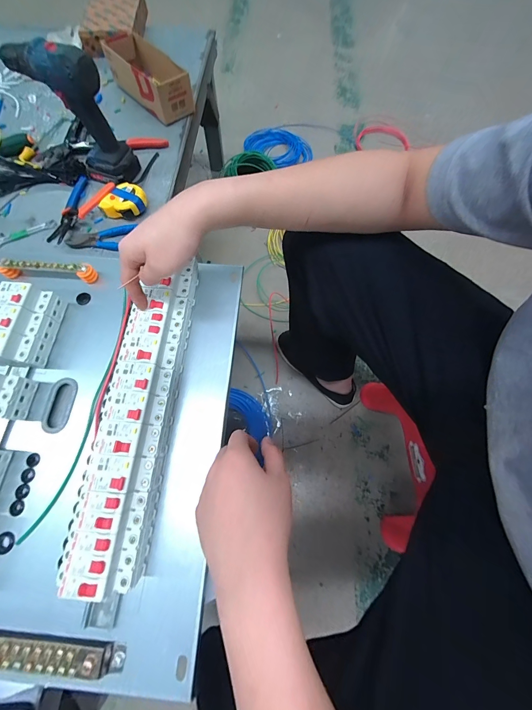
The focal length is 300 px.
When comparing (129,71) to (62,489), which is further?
(129,71)

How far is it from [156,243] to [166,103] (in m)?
0.528

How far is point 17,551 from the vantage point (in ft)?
1.291

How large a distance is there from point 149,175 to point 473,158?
23.27 inches

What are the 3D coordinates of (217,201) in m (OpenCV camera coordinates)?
(-0.053, -0.168, 0.298)

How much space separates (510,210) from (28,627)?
666mm

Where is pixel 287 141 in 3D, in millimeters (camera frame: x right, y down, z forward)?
(94, -1020, 1279)

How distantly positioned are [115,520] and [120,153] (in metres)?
0.608

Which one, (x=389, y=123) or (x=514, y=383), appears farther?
(x=389, y=123)

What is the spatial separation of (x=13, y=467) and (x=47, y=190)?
51.8cm

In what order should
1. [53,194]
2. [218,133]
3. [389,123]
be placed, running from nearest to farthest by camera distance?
1. [53,194]
2. [218,133]
3. [389,123]

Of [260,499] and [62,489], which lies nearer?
[260,499]

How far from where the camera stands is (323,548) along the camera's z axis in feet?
2.631

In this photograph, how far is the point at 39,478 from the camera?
419mm

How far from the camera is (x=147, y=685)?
361 millimetres

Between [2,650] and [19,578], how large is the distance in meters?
0.059

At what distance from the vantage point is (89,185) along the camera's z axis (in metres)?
0.566

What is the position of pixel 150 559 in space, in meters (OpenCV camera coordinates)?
(-0.141, 0.235, 0.392)

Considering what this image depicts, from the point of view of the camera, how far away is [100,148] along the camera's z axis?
514 millimetres

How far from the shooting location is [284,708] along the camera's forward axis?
20.9cm

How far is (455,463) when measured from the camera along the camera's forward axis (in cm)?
46.3

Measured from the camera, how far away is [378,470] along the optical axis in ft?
2.806

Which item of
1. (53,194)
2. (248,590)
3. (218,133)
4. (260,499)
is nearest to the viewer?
(248,590)
